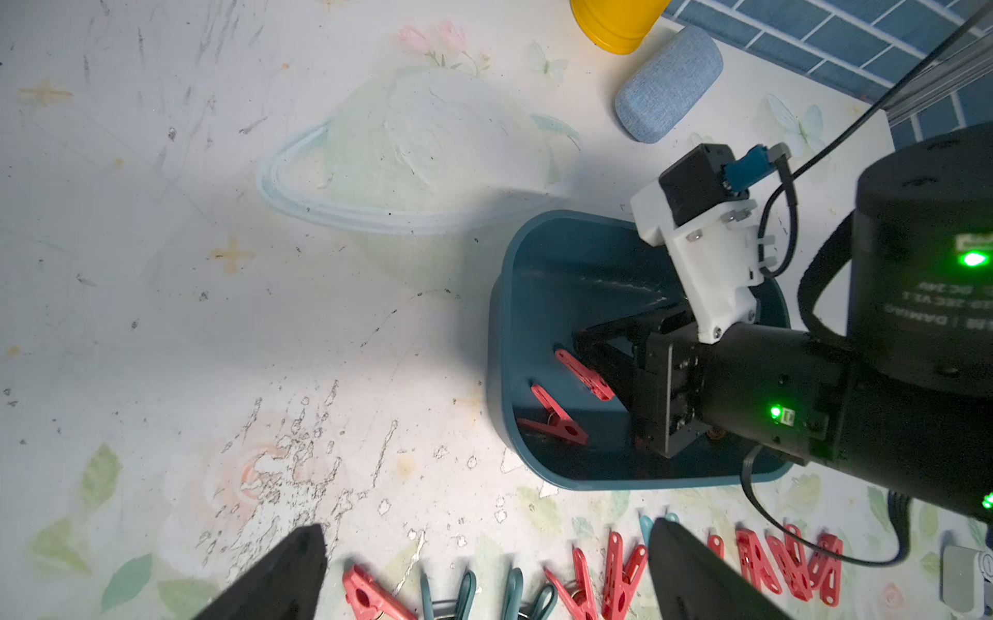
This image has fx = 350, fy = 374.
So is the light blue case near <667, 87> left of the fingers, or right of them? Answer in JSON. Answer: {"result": "right"}
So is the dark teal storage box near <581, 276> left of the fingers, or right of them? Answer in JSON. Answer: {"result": "right"}
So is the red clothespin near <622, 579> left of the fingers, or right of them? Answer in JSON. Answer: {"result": "right"}
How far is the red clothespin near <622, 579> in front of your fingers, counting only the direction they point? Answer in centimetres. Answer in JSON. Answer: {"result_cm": 9.2}
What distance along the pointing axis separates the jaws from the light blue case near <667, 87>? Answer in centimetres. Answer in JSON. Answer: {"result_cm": 33.2}
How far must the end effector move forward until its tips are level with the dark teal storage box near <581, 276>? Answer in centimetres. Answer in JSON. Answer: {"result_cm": 22.3}
